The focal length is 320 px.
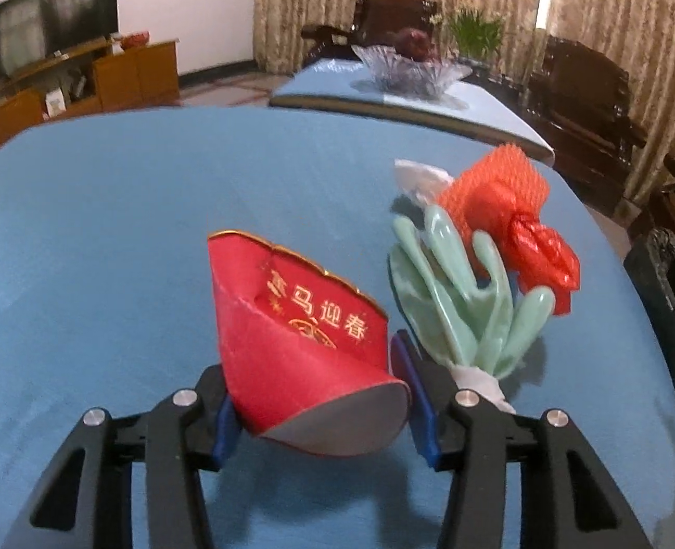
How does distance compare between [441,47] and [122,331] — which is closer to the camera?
[122,331]

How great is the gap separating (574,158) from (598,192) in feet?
0.93

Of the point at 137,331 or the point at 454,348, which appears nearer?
the point at 454,348

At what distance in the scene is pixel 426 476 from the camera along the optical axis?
0.12 m

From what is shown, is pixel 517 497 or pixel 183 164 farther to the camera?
pixel 183 164

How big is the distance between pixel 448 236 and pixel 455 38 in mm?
2237

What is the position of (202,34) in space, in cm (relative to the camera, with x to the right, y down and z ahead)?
(-140.2, -250.0, 241.7)

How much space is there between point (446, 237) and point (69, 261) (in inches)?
11.14

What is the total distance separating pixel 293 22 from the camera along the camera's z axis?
8.684ft

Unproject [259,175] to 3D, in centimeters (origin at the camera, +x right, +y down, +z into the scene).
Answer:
(-7.6, -9.7, 29.8)

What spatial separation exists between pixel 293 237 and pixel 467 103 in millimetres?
663

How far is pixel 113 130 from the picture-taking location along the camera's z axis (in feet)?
1.33

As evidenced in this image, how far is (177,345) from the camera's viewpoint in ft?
0.53

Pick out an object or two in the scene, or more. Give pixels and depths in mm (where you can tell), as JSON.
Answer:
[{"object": "green glove", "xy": [460, 304], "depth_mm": 147}, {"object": "blue table", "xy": [80, 252], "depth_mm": 202}, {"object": "red box", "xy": [299, 331]}, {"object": "orange net", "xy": [497, 190]}, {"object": "red bag", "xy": [541, 258], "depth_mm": 146}]

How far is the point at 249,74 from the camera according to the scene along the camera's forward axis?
310.0cm

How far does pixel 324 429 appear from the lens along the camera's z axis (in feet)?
0.26

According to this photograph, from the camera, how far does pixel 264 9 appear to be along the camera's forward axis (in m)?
2.68

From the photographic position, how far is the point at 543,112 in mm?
1484
